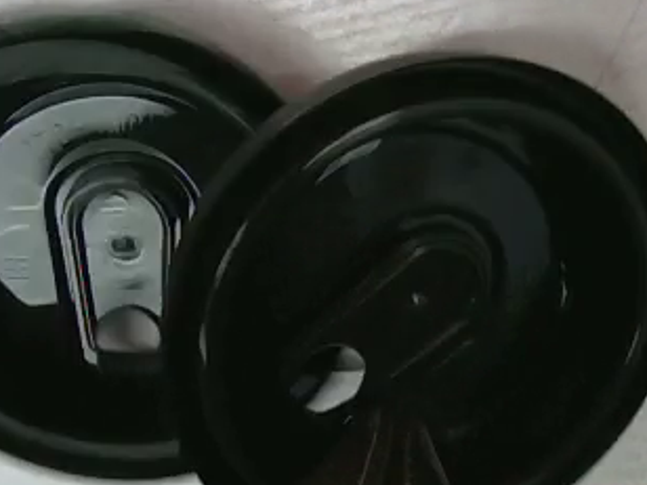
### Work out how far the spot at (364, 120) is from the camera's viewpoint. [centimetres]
14.3 centimetres

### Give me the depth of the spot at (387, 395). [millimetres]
158 millimetres

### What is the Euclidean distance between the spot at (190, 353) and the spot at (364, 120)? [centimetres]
5.1 centimetres

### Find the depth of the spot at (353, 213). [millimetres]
151 millimetres

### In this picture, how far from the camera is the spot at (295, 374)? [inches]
6.2 inches

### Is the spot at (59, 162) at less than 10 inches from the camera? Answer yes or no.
Yes

